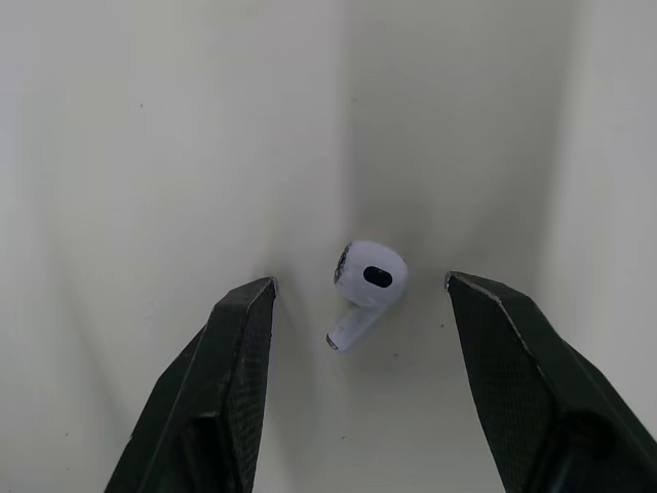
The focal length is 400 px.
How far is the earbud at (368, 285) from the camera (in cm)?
10.5
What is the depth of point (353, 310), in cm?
10.1
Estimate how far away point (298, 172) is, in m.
0.095
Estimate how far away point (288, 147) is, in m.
0.093
